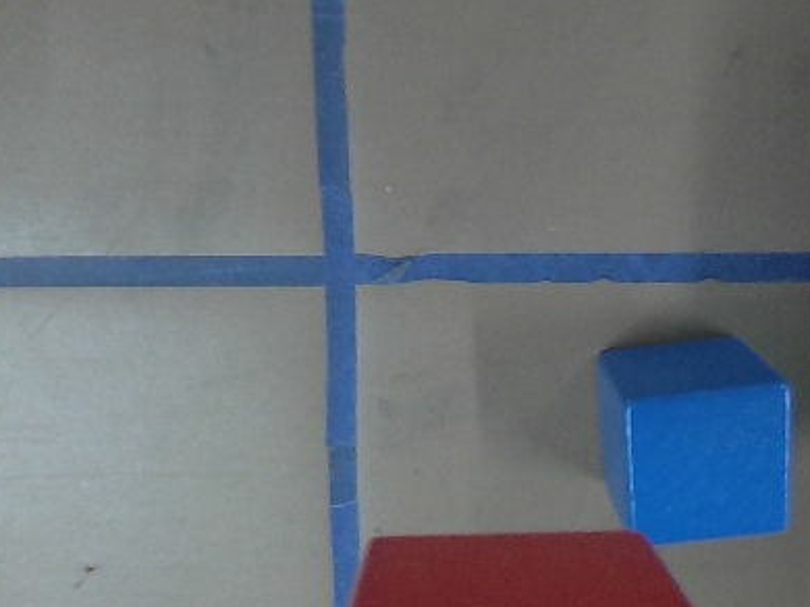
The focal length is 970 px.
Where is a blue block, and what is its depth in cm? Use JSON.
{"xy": [698, 412], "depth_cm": 28.1}
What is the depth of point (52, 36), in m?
0.287
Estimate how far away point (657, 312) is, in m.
0.322
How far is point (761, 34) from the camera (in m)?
0.291
